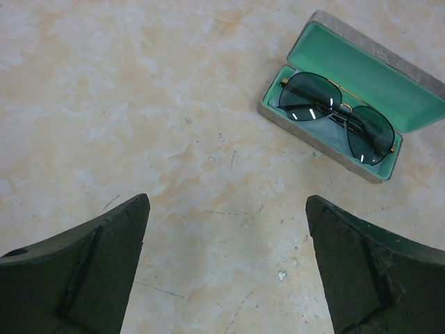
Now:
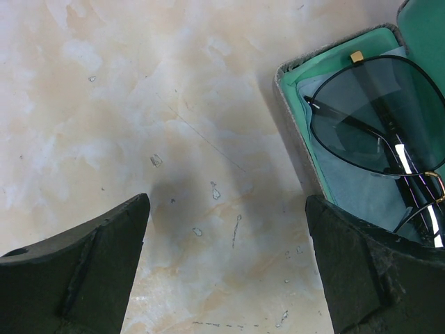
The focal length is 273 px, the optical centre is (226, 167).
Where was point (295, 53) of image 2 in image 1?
[260, 77]
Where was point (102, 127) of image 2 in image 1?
[157, 100]
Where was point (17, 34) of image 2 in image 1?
[110, 49]
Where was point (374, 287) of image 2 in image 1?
on the gripper
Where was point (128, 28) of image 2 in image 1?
[175, 55]
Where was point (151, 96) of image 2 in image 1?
[187, 88]
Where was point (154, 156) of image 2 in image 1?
[187, 118]
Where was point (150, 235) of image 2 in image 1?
[183, 160]
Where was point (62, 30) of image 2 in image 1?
[137, 51]
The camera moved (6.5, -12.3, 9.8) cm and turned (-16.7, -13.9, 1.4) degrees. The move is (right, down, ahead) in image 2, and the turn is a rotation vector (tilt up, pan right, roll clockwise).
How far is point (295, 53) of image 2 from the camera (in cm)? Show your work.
Same point in image 1: (260, 77)
Lens distortion: small
Corrected for the turn = (260, 77) rotated by (16.7, 13.9, -1.4) degrees = (339, -37)
Shift in y = -37 - 53 = -90 px
Pixels from centre = -37 - 167 = -204 px
Depth = (focal length * move down - pixels from centre * move ahead) / shift = (273 * (-12.3) - (-204) * 9.8) / (-90) = (-3357.9 - (-1999.2)) / (-90) = -1358.7 / (-90) = 15.1 cm
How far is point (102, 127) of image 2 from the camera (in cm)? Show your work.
Same point in image 1: (157, 100)
Lens distortion: small
Corrected for the turn = (157, 100) rotated by (16.7, 13.9, -1.4) degrees = (218, 11)
Shift in x = 218 - 102 = 116 px
Pixels from centre = 218 - 226 = -8 px
Depth = (focal length * move right - pixels from centre * move ahead) / shift = (273 * 6.5 - (-8) * 9.8) / 116 = (1774.5 - (-78.4)) / 116 = 1852.9 / 116 = 16.0 cm
